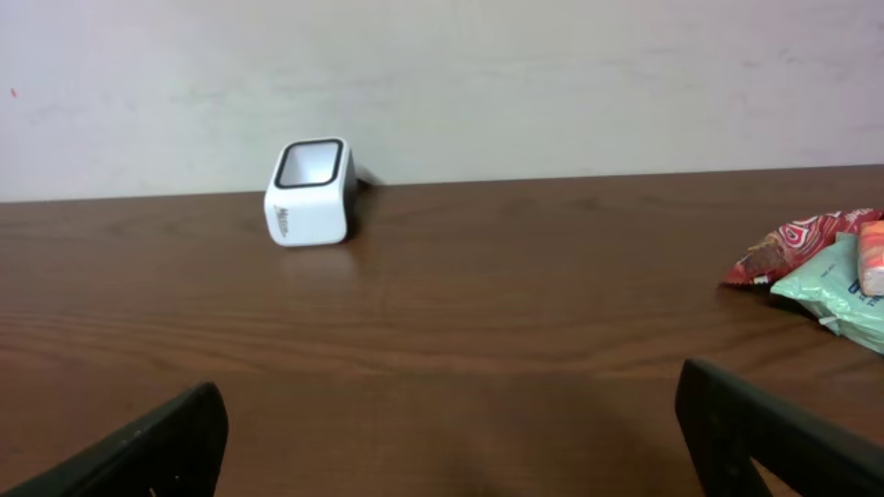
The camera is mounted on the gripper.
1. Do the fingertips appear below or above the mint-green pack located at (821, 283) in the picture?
below
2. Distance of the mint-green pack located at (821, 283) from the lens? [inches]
12.3 in
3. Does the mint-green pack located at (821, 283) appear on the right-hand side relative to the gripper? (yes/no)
yes
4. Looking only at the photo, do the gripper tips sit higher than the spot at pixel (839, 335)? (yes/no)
no
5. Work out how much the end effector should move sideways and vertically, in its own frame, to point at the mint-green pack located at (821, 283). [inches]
10.6 in right, 3.3 in down
